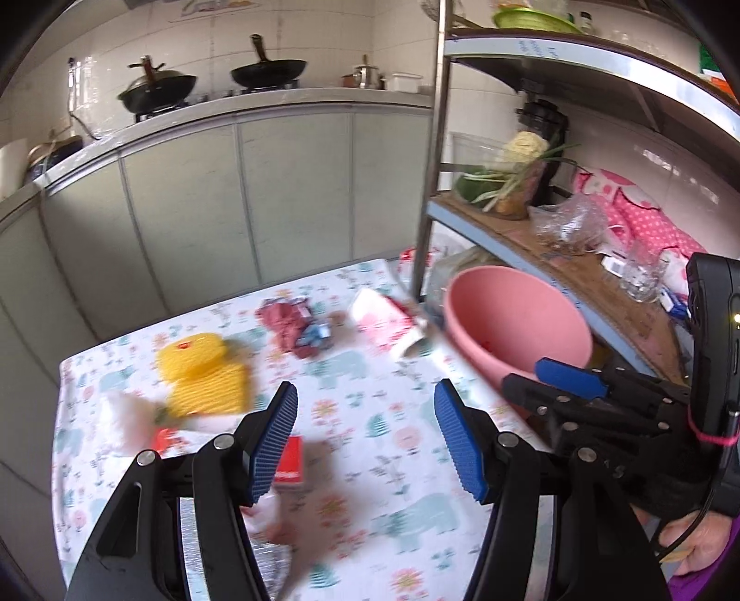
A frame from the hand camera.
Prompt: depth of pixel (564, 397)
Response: Roughly 0.12m from the viewpoint.

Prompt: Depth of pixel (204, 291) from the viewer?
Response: Roughly 0.96m.

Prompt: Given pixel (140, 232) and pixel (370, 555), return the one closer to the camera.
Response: Pixel (370, 555) is nearer the lens.

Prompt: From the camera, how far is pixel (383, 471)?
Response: Pixel (383, 471) sits about 0.21m away.

